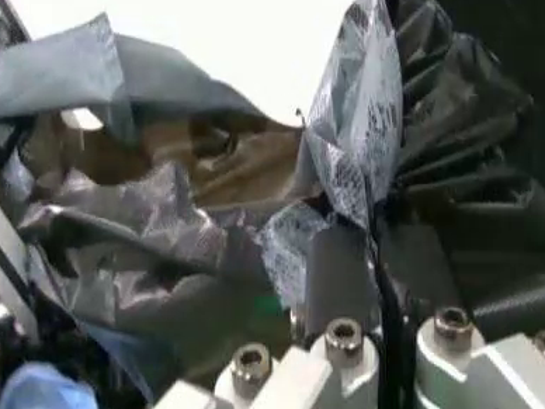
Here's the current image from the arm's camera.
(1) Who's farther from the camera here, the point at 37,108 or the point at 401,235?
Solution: The point at 37,108
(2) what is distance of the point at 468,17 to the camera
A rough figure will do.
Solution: 13 inches
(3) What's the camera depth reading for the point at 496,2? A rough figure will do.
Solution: 12 inches
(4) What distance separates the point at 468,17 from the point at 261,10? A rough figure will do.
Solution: 9 inches
